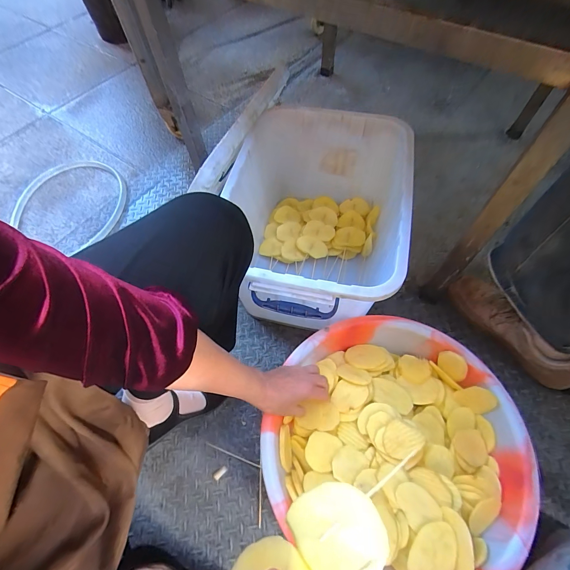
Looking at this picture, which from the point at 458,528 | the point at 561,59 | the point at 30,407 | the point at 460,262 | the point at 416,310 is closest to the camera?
the point at 30,407

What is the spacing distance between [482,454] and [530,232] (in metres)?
0.380

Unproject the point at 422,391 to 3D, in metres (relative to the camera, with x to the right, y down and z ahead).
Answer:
(0.249, 0.194, 0.561)

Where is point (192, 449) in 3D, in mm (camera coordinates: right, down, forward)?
(-180, 321, 605)

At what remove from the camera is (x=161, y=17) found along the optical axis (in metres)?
0.610

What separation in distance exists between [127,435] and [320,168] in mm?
689

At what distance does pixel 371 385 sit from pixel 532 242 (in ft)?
1.192

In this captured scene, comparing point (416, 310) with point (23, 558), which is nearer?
point (23, 558)

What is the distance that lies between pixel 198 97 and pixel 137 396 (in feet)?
3.528

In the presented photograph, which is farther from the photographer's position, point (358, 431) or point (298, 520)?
point (358, 431)

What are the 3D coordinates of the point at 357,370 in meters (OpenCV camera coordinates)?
(0.133, 0.157, 0.571)

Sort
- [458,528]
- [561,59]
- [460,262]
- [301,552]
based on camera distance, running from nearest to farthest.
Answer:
[301,552] < [561,59] < [458,528] < [460,262]

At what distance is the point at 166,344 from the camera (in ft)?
0.948

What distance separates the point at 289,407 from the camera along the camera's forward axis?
47.0 cm

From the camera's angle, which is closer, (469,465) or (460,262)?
(469,465)

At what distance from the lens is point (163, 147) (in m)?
1.027

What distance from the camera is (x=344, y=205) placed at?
0.810m

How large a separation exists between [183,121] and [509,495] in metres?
0.966

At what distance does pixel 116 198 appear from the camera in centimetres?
91.7

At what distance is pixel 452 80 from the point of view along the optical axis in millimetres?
1048

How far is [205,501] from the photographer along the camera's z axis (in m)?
0.562

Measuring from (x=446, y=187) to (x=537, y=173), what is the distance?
1.627 ft

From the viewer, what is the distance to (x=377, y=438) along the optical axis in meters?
0.497
